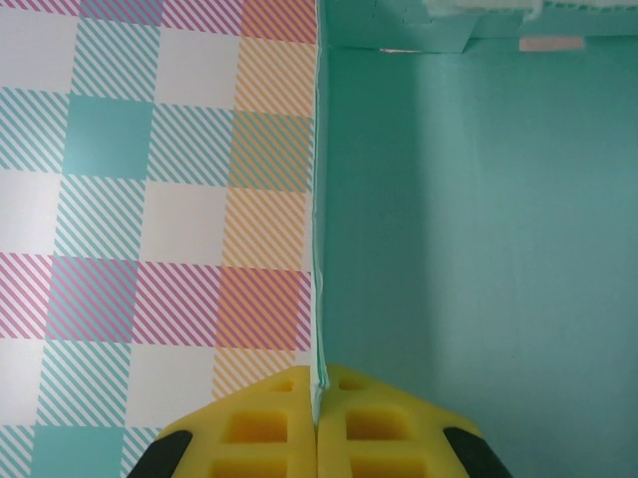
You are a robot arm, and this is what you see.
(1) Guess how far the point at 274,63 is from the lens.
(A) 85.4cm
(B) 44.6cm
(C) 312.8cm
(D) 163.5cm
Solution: (B)
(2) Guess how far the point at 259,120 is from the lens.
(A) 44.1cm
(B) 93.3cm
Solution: (A)
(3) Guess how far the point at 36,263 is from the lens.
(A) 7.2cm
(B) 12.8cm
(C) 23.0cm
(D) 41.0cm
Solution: (D)
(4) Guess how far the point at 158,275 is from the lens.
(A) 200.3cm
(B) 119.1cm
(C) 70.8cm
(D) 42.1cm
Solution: (D)
